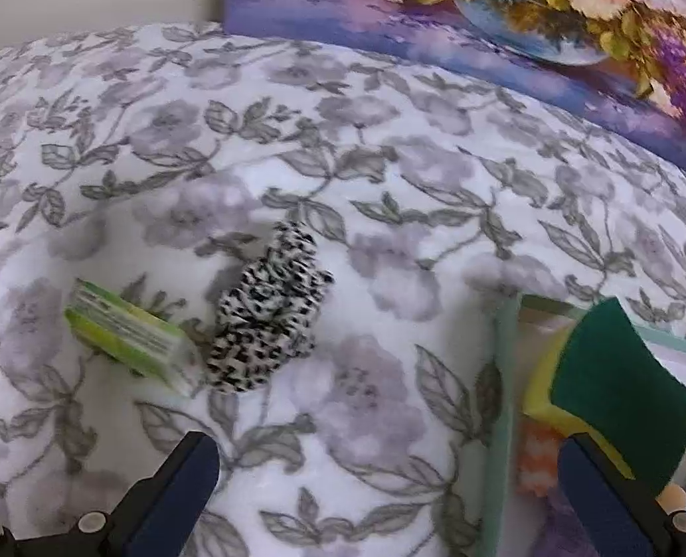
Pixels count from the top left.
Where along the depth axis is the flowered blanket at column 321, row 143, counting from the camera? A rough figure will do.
0.29 meters

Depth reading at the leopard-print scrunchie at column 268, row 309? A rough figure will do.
0.20 meters

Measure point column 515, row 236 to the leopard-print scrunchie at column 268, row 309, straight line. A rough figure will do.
0.18 meters

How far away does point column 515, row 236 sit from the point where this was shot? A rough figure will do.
0.27 meters

